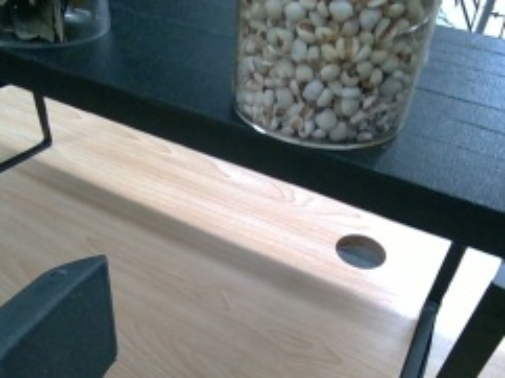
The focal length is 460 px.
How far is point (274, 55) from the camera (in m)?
0.135
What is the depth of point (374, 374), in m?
0.344
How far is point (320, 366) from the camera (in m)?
0.345
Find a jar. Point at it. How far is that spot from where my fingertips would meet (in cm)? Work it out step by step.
Where the fingertips would meet: at (308, 276), depth ≈ 11.2 cm
Jar: at (330, 53), depth ≈ 12.9 cm
Ahead = object depth - fingertip depth = 12.9 - 11.2 = 1.7 cm
Right of the fingertips ≈ 0.8 cm
Down from the fingertips ≈ -6.2 cm
Distance = √(ahead² + right² + down²) = √(1.7² + 0.8² + (-6.2)²) = 6.5 cm
